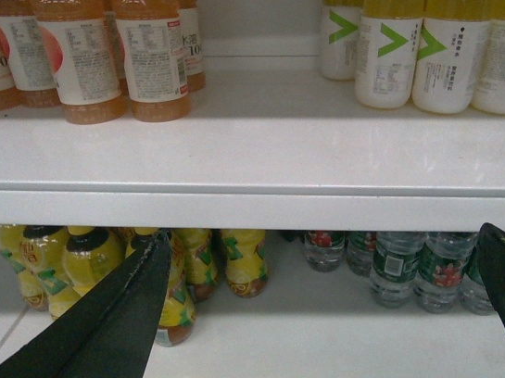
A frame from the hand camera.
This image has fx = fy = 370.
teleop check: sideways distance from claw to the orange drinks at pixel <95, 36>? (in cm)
Left 19.7 centimetres

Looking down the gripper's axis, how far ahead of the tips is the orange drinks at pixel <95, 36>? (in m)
Approximately 0.311 metres

